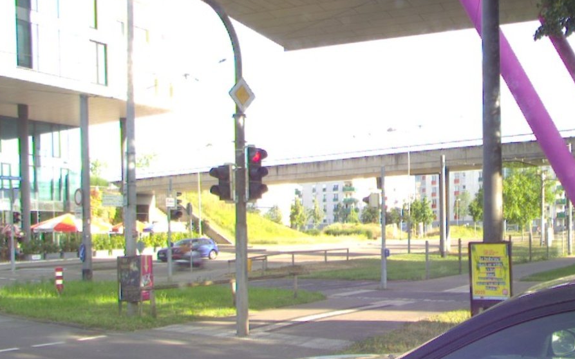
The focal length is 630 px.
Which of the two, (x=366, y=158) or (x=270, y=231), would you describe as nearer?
(x=366, y=158)

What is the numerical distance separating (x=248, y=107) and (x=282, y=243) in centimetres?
5422

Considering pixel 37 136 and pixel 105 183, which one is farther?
pixel 105 183

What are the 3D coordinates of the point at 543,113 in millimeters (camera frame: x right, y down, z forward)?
(7943, -1997, 18975)

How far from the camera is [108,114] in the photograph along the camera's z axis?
171 feet

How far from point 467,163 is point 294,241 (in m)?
27.3

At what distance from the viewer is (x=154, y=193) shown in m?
68.4

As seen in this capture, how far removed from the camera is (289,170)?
5314cm

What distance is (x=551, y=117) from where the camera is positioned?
19122mm

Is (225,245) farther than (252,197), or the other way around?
(225,245)

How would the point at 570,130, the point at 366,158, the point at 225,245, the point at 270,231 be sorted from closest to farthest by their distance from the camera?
the point at 570,130 → the point at 366,158 → the point at 225,245 → the point at 270,231

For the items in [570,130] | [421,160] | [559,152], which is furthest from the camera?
[421,160]

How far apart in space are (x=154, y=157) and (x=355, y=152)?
34.6 m

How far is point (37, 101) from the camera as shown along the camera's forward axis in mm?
47647

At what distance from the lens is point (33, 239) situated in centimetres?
5345

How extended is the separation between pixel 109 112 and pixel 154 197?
19515mm

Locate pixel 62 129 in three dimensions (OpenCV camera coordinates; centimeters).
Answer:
(-1832, -378, 5634)

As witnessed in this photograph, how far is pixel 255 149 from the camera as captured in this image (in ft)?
33.7

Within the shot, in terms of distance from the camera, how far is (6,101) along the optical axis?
156ft

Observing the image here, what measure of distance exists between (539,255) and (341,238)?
4358 cm

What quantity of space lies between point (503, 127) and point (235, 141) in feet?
14.1

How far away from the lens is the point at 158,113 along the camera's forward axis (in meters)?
51.3

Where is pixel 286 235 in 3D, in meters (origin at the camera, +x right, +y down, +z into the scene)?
(0.13, 6.35, 73.88)
